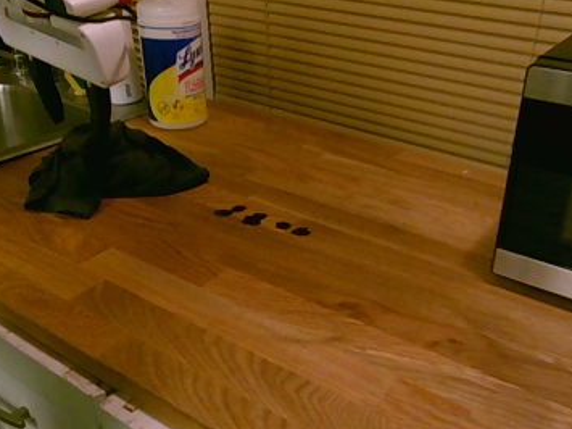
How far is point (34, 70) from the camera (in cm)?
79.0
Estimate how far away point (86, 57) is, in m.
0.698
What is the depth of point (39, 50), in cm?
74.7
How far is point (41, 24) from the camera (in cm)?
72.2
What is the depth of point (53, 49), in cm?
72.7
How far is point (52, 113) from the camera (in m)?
0.822
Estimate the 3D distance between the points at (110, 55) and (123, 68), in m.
0.023
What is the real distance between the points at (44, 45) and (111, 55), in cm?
10.6
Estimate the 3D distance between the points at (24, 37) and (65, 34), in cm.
8.2
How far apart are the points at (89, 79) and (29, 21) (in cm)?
9.7
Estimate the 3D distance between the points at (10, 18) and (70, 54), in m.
0.107
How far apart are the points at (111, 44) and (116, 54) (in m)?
0.012
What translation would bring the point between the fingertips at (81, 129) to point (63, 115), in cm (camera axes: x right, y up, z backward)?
-2.9, 2.2, -1.7
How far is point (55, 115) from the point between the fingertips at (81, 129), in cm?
4.2
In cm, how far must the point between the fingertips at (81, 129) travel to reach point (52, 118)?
4.4
